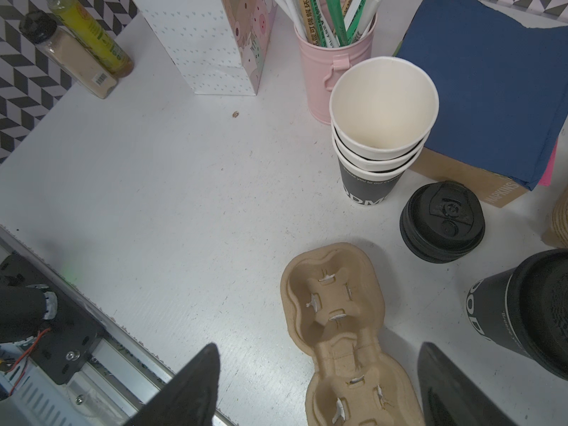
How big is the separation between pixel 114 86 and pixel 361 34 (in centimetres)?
45.8

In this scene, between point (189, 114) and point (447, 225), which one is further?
point (189, 114)

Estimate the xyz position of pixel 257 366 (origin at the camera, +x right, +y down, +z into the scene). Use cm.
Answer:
(-2.9, 16.7, 27.6)

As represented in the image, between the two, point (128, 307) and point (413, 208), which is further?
point (128, 307)

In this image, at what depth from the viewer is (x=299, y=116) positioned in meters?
0.38

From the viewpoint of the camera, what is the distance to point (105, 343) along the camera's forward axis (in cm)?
31.9

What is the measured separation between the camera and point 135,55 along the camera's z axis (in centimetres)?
50.2

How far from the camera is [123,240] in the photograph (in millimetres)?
365

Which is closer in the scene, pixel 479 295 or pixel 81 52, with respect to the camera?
pixel 479 295

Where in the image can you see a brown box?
(465, 173)

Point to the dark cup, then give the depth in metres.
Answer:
[557,316], 0.146 metres

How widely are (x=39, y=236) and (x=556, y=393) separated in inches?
27.09

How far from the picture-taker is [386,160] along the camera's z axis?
0.646ft

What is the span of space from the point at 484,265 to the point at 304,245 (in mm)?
216

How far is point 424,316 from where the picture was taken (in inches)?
10.23

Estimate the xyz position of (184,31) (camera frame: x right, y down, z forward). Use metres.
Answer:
(-0.123, -0.213, 0.316)

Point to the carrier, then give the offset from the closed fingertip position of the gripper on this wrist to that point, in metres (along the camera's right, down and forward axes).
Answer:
(332,320), offset (0.043, 0.059, 0.168)

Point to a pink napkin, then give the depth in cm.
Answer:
(548, 169), 24.6 cm

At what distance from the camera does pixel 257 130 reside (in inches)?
15.17

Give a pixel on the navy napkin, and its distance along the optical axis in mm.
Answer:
(495,84), 271 mm

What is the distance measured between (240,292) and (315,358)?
0.401ft

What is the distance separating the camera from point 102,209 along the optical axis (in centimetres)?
39.0

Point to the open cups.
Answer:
[380,121]
